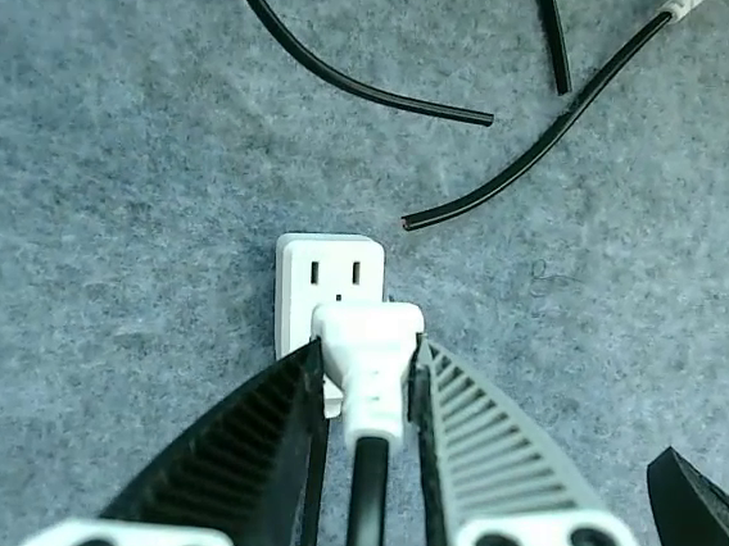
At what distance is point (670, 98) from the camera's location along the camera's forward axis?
0.733ft

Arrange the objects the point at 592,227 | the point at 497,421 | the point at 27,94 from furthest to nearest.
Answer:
the point at 592,227 > the point at 27,94 > the point at 497,421

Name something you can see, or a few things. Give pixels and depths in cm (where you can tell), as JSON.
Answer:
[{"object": "loose black cord", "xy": [548, 140]}, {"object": "white outlet block", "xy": [330, 272], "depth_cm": 16.2}, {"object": "grey worktop", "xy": [112, 227], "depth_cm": 16.5}, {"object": "curved black cord", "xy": [343, 81]}, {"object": "white two-prong plug", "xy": [367, 386]}]

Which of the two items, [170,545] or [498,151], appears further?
[498,151]

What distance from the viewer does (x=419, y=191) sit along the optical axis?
19.2 cm

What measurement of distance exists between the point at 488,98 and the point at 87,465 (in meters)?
0.17

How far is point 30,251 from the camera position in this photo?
0.16 m

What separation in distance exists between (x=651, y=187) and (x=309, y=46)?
13.8 centimetres

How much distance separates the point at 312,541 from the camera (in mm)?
186

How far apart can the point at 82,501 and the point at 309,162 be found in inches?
4.68

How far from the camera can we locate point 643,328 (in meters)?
0.23

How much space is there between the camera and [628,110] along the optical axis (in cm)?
21.7

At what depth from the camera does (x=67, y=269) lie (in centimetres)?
16.1

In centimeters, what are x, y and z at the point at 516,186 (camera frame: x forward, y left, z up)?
(20.4, -5.3, 3.0)

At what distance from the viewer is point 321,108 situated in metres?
0.18

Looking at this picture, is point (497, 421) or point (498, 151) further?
point (498, 151)

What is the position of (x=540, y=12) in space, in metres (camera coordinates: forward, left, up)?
(0.204, -0.061, 0.091)

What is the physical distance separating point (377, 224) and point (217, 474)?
112 mm
